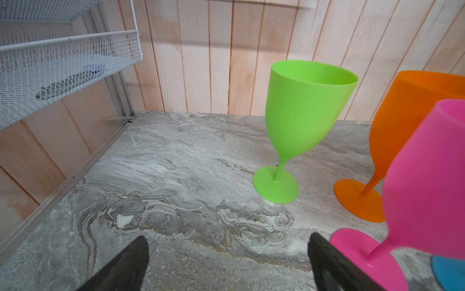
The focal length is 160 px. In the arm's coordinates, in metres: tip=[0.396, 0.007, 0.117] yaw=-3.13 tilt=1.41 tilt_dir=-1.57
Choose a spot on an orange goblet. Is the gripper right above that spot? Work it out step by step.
Orange goblet: pixel (419, 88)
Where the gripper would land: below the image
Offset right in the image: about 0.171 m
Offset up in the image: about 0.099 m
Image right, in the arm's axes = (cos(yaw), sin(yaw)) = (cos(-3.13), sin(-3.13)) = (-1.000, -0.012)
Image up, in the arm's axes = (-sin(yaw), cos(yaw)) = (0.012, -1.000)
Move = offset right * image right + offset up * image up = 0.171 * (-1.000, -0.012) + 0.099 * (0.012, -1.000) = (-0.170, -0.101) m
New position = tip + move = (0.396, 0.007) + (-0.170, -0.101) = (0.226, -0.094) m
Distance to move = sqrt((-0.170)^2 + (-0.101)^2) = 0.198 m
Lined up (within 0.02 m)? 0.198 >= 0.02, so no
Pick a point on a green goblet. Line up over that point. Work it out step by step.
Green goblet: pixel (310, 88)
Where the gripper would land: below the image
Offset right in the image: about 0.072 m
Offset up in the image: about 0.096 m
Image right, in the arm's axes = (cos(yaw), sin(yaw)) = (cos(-3.13), sin(-3.13)) = (-1.000, -0.012)
Image up, in the arm's axes = (-sin(yaw), cos(yaw)) = (0.012, -1.000)
Move = offset right * image right + offset up * image up = 0.072 * (-1.000, -0.012) + 0.096 * (0.012, -1.000) = (-0.071, -0.097) m
New position = tip + move = (0.396, 0.007) + (-0.071, -0.097) = (0.325, -0.090) m
Distance to move = sqrt((-0.071)^2 + (-0.097)^2) = 0.120 m
Lined up before moving (within 0.02 m)? 0.120 >= 0.02, so no
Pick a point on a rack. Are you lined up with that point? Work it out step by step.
Rack: pixel (47, 68)
Where the gripper would land: below the image
Offset right in the image: about -0.199 m
Offset up in the image: about 0.153 m
Image right, in the arm's axes = (cos(yaw), sin(yaw)) = (cos(-3.13), sin(-3.13)) = (-1.000, -0.012)
Image up, in the arm's axes = (-sin(yaw), cos(yaw)) = (0.012, -1.000)
Move = offset right * image right + offset up * image up = -0.199 * (-1.000, -0.012) + 0.153 * (0.012, -1.000) = (0.201, -0.151) m
New position = tip + move = (0.396, 0.007) + (0.201, -0.151) = (0.597, -0.144) m
Distance to move = sqrt(0.201^2 + (-0.151)^2) = 0.251 m
Lined up (within 0.02 m)? 0.251 >= 0.02, so no
